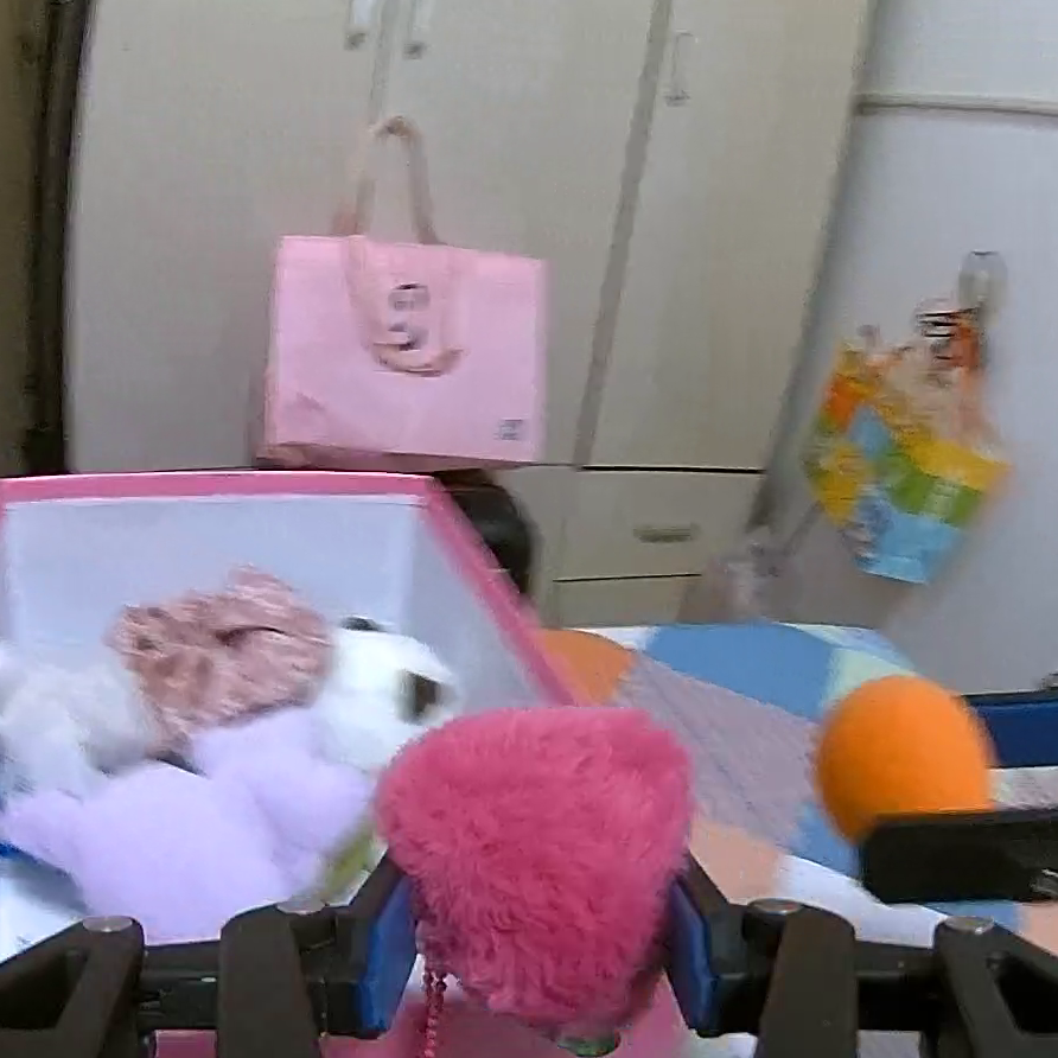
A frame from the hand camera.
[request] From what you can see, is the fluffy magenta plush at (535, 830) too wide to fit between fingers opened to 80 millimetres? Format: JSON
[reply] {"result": false}
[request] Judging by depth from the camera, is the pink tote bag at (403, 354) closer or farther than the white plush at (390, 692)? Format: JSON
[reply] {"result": "farther"}
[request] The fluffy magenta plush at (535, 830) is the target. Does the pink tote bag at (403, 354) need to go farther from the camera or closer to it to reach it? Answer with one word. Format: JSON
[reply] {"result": "closer"}
